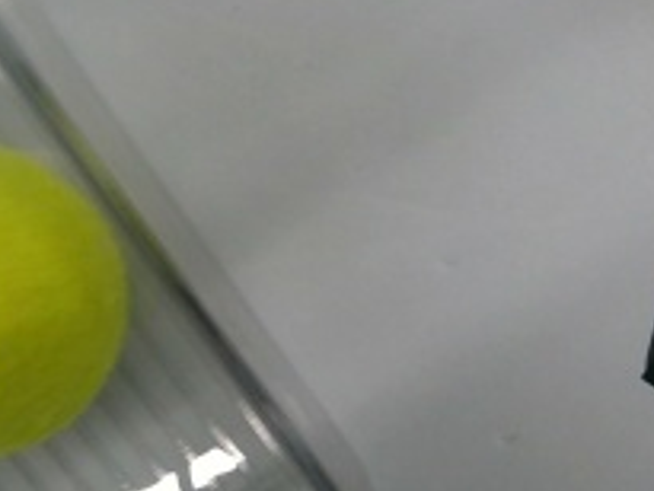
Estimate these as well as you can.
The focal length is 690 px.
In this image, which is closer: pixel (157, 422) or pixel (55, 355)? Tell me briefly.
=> Pixel (55, 355), by the look of it.
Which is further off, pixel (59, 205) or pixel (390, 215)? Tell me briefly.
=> The farther one is pixel (390, 215).
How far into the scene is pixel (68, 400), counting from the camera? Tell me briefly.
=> 14.2 cm or so.
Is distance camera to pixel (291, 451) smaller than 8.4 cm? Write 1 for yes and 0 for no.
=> 0
